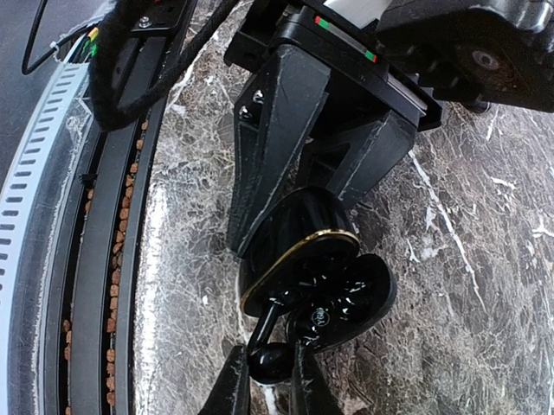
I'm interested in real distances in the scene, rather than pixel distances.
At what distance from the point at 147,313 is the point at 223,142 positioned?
125mm

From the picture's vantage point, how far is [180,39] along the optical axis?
0.255 metres

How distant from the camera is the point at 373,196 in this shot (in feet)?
0.664

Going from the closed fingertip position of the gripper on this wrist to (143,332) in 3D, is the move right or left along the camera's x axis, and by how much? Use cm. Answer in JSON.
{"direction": "left", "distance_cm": 7.1}

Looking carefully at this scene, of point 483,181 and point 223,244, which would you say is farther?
point 483,181

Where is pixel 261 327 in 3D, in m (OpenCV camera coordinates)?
(-0.002, 0.043, 0.101)

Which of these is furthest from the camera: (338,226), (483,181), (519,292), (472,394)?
(483,181)

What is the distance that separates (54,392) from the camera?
0.393 ft

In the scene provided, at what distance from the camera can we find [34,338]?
0.129m

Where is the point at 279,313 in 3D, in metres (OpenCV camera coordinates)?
(0.004, 0.038, 0.103)

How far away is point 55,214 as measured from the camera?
16.5 cm

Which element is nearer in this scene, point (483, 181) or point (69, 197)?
point (69, 197)

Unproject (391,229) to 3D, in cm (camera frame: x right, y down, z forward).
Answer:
(8.5, 1.5, 19.3)

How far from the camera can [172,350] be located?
0.145m

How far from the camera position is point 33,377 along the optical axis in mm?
118

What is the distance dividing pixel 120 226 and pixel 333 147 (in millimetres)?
140

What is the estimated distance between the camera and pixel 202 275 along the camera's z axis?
0.166 metres

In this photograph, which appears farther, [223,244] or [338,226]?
[223,244]

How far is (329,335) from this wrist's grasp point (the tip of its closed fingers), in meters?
0.023

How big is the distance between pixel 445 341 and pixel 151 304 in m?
0.189

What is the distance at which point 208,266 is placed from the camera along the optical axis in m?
0.168

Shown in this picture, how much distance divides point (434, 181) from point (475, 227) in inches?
2.07

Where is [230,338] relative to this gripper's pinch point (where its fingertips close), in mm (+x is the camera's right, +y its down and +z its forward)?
(-21, 20, 58)

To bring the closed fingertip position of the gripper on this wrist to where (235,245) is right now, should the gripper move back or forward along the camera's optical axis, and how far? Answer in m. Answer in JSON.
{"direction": "forward", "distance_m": 0.020}

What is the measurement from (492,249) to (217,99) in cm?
25.9

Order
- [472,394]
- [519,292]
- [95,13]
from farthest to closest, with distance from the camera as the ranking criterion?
[95,13] → [519,292] → [472,394]

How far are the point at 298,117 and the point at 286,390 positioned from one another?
85mm
